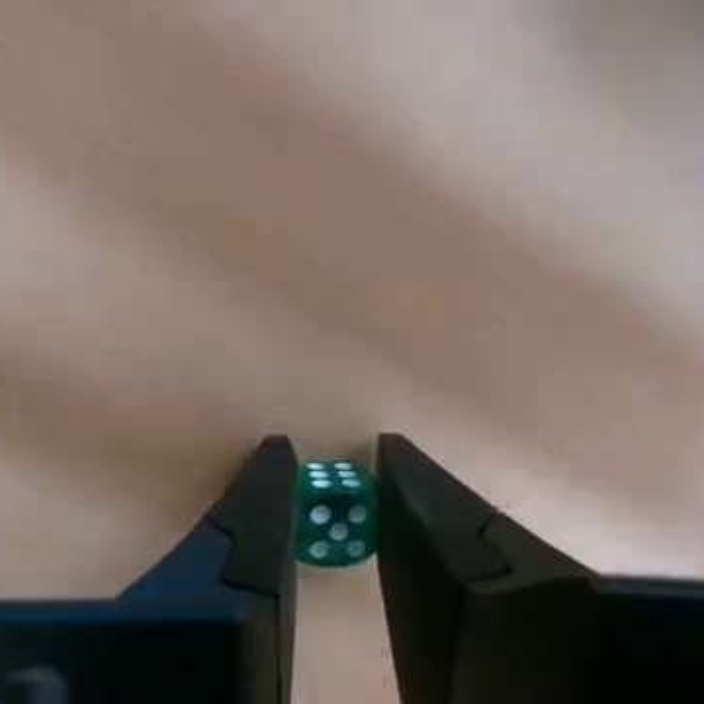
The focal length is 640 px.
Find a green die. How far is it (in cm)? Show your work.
Location: (327, 478)
Edges: (336, 462), (336, 566)
Size in the image = 566 − 462 = 104 px
Actual size ≈ 1.8 cm
Depth = focal length × actual size / size in the image = 640 × 1.8 / 104 = 11.1 cm
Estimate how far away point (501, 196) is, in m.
0.11
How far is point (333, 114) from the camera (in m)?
0.11
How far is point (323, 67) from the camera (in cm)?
10.5
